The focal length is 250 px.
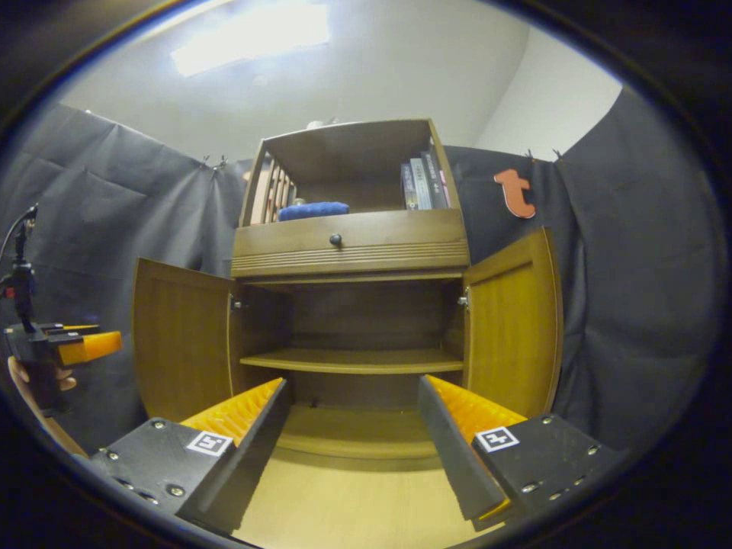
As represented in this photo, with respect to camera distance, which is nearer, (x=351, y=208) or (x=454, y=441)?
(x=454, y=441)

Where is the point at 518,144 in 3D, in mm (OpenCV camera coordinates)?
(1177, -1125, 1346)

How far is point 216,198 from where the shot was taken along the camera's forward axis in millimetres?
889

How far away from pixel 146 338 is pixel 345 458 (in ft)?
1.784

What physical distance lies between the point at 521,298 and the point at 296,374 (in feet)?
2.655

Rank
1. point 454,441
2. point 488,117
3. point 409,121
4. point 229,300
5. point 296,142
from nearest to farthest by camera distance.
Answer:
point 454,441 → point 229,300 → point 409,121 → point 296,142 → point 488,117

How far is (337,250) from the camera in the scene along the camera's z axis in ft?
1.582

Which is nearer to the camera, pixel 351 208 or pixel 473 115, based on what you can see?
pixel 351 208

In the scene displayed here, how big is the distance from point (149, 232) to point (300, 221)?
607 mm

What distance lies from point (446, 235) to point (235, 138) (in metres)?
2.234

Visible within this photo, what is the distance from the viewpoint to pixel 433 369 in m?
0.455

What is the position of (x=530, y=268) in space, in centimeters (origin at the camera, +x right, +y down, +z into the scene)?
(18.0, -0.9, 22.4)

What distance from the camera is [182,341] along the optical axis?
33.1cm

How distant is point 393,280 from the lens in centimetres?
47.8

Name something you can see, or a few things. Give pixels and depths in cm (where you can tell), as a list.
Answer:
- pale wooden floor (350, 503)
- wooden shoe cabinet (350, 255): 47.6 cm
- blue cloth (312, 210): 54.1 cm
- bare inner shelf (350, 360): 57.1 cm

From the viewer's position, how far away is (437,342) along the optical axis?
0.757 meters

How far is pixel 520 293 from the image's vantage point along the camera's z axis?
247 millimetres

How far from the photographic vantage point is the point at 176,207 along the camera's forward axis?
0.704 metres
